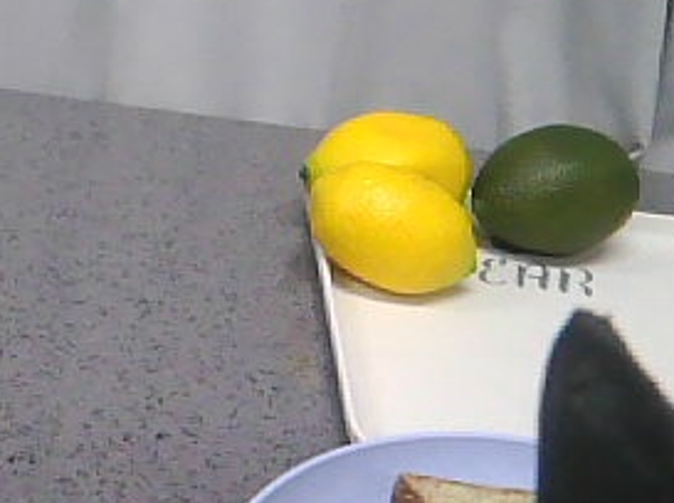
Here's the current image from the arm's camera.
- At what distance from the camera does point x=633, y=287 appear?
A) 112 centimetres
B) 197 centimetres
C) 64 centimetres
- C) 64 centimetres
- Say which is more distant from the camera: point x=70, y=191 or point x=366, y=435.
A) point x=366, y=435
B) point x=70, y=191
- B) point x=70, y=191
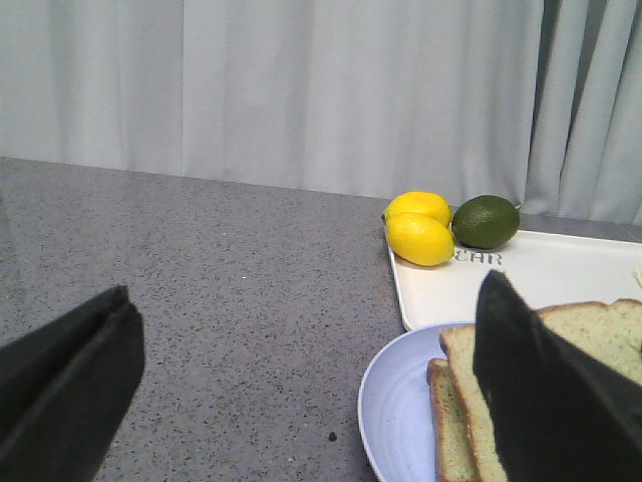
- At what distance from the camera does point x=519, y=258 appear?
A) 118 centimetres
B) 32 centimetres
C) 16 centimetres
D) 61 centimetres
- D) 61 centimetres
- Say which is more distant from the camera: point x=491, y=42 or point x=309, y=283.
A) point x=309, y=283
B) point x=491, y=42
- B) point x=491, y=42
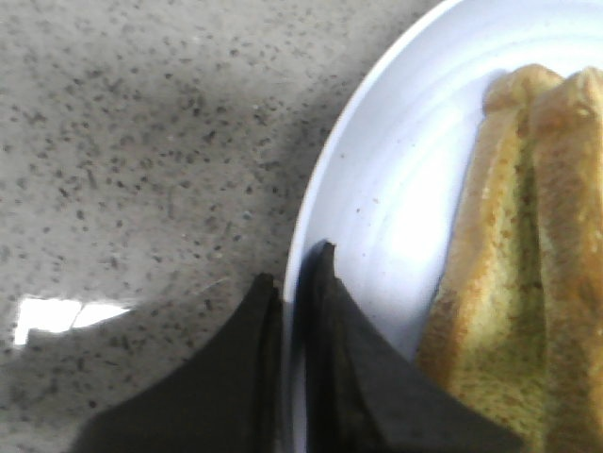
- At what distance from the camera does point x=501, y=283 appear?
A) 14 centimetres
B) 29 centimetres
C) 3 centimetres
D) 6 centimetres
- A) 14 centimetres
- Say which is more distant from the camera: point x=523, y=77 or point x=116, y=307.
A) point x=116, y=307
B) point x=523, y=77
- B) point x=523, y=77
